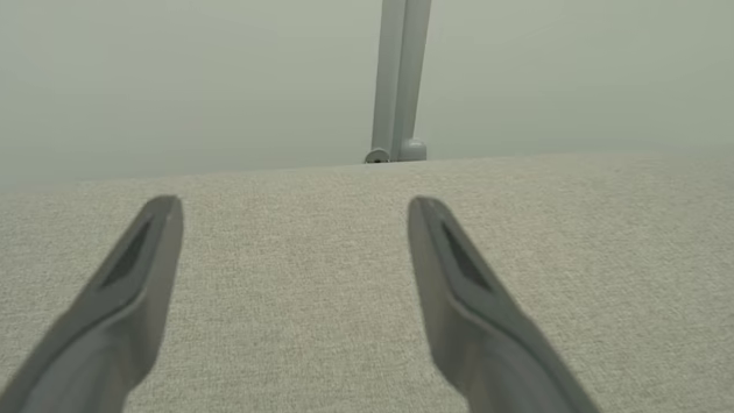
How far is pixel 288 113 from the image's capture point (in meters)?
0.77

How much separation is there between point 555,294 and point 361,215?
0.14m

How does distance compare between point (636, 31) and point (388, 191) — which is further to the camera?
point (636, 31)

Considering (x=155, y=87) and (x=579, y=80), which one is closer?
(x=155, y=87)

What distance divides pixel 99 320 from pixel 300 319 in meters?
0.26

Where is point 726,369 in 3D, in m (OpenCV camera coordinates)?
(0.185, 0.084, 0.326)

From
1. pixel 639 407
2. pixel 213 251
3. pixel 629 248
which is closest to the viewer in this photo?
pixel 639 407

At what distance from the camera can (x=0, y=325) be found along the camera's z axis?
11.68 inches

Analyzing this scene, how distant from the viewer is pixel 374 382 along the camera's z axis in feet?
0.96

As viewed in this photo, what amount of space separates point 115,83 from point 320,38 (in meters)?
0.27

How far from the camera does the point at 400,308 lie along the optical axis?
33.8 cm

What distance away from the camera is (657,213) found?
0.46 metres

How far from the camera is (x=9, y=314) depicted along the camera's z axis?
30.3 centimetres

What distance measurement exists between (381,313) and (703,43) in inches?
31.30

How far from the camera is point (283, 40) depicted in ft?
2.37

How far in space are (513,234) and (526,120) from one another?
20.20 inches

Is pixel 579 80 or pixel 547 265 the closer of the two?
pixel 547 265

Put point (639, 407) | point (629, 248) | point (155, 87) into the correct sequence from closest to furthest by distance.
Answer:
point (639, 407)
point (629, 248)
point (155, 87)

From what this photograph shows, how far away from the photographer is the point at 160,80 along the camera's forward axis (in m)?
0.70

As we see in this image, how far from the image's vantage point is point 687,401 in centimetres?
30.5

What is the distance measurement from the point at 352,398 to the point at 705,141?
91.2cm

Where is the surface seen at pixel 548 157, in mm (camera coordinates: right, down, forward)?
(167, -46, 561)

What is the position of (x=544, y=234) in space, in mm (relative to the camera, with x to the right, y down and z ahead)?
(122, 19, 421)
